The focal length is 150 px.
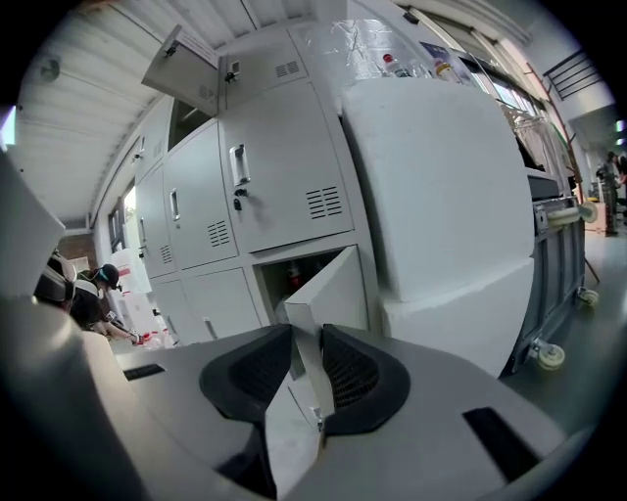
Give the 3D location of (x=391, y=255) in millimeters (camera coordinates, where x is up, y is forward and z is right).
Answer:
(-9, 281, 164)

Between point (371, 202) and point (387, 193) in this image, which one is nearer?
point (387, 193)

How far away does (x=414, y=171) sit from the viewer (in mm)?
229

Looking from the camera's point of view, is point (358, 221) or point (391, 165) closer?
point (391, 165)

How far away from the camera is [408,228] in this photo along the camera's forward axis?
25.1cm

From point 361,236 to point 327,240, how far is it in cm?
7.5

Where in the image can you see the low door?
(333, 290)

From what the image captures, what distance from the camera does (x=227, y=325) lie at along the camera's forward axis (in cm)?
41.1

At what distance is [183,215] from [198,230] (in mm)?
87

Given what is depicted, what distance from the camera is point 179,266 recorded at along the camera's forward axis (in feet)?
1.35

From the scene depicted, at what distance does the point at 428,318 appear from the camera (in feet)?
0.77

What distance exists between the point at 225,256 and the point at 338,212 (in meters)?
0.31

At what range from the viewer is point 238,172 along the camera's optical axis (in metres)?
0.32

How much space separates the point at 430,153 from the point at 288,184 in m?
0.31

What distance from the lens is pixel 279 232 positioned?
1.071 feet

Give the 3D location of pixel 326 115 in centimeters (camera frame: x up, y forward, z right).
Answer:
(32.2, 27.6, 3.6)

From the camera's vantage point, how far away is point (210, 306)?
1.350 ft

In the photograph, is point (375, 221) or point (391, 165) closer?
point (391, 165)
